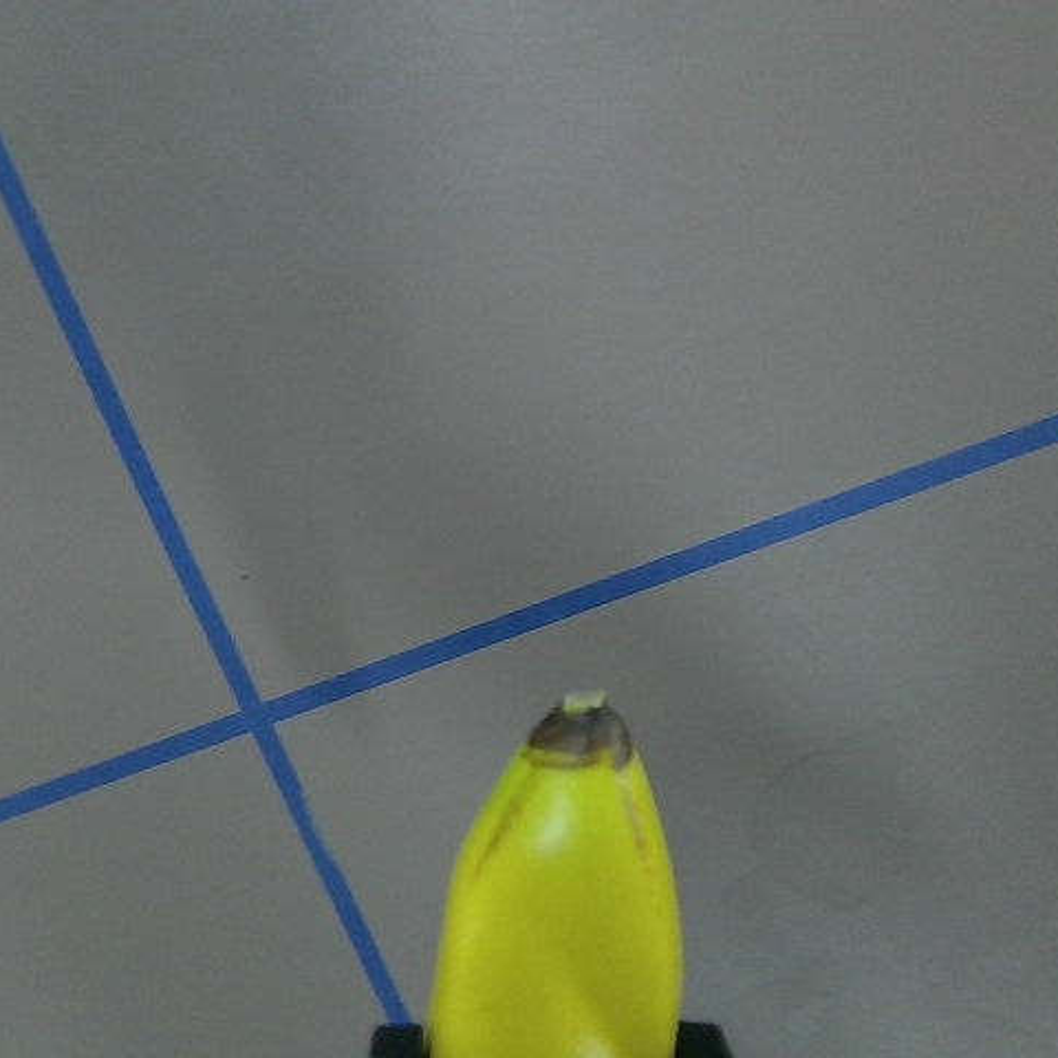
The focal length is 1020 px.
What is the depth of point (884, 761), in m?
0.41
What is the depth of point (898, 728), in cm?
40.2
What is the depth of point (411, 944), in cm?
44.1
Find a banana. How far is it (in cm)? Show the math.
Position in the image: (560, 935)
Endpoints: (452, 875), (671, 875)
Span in pixels = 671 - 452 = 219 px
True span ≈ 3.3 cm
Distance from the camera = focal length · true span / span in pixels = 1020 · 3.3 / 219 = 15.4 cm
